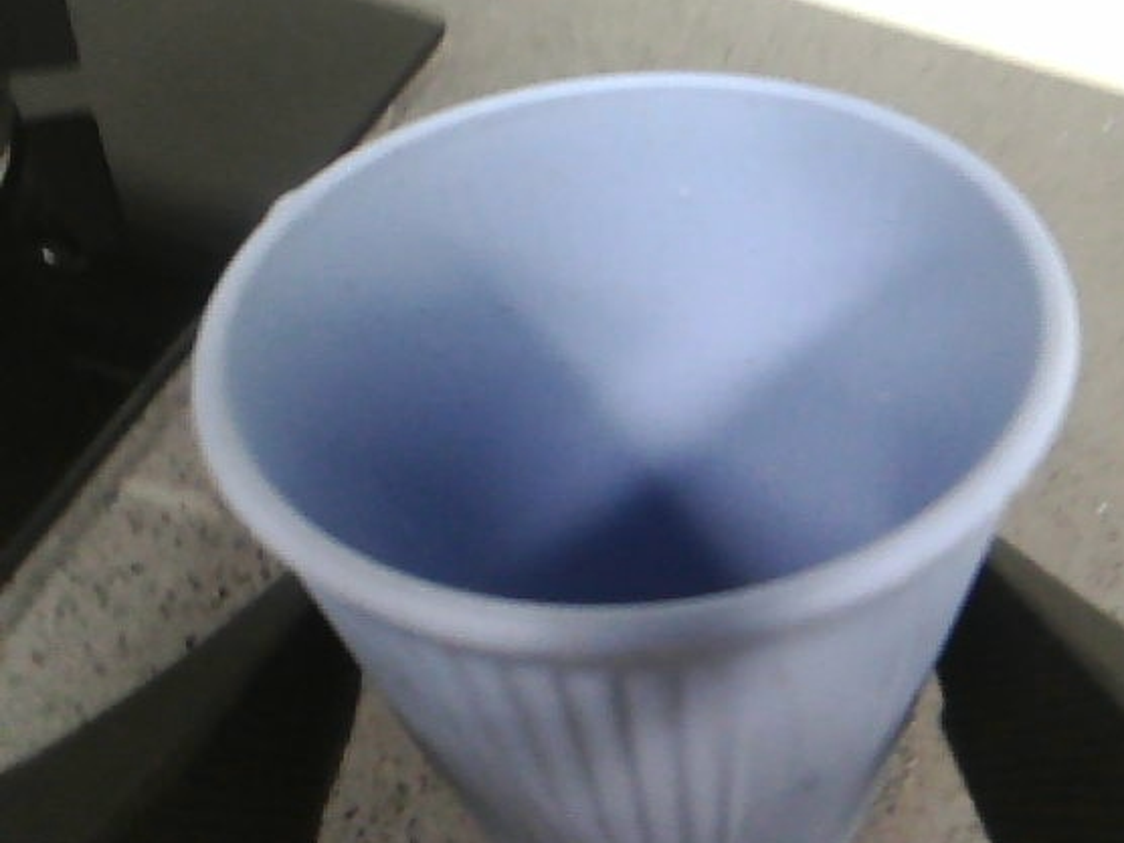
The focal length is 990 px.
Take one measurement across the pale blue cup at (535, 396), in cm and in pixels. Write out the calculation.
True size ≈ 6.7 cm
Opposite edges: (243, 247), (954, 610)
Size in pixels = sqrt((954 - 243)^2 + (610 - 247)^2) = 798 px
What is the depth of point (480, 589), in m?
0.128
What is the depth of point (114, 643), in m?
0.196
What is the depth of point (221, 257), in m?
0.266
